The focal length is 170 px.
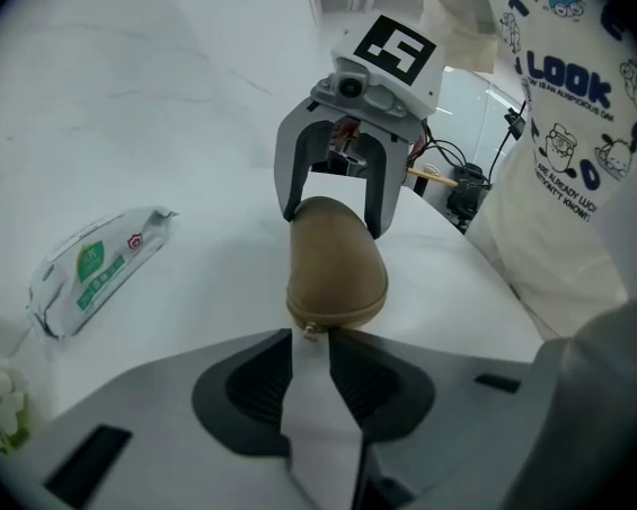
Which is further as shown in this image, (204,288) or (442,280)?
(442,280)

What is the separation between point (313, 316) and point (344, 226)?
67 millimetres

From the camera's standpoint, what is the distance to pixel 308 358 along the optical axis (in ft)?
0.351

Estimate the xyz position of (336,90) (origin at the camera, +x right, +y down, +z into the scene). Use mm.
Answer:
(16, -130, 102)

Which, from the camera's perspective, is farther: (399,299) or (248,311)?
(399,299)

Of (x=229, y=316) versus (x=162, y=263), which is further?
(x=162, y=263)

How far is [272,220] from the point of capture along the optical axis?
247 mm

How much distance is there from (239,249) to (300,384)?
15.0 cm

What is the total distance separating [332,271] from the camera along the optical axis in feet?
0.353

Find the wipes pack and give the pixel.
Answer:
(99, 266)

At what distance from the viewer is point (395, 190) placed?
0.135 meters

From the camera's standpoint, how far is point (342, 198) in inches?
14.45

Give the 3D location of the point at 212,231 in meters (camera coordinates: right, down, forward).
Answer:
(-0.143, -0.031, 0.204)

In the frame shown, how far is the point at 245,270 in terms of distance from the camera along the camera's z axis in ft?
0.530

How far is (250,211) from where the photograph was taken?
0.863 feet

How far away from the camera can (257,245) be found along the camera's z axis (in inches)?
7.69

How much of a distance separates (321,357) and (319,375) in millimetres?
13
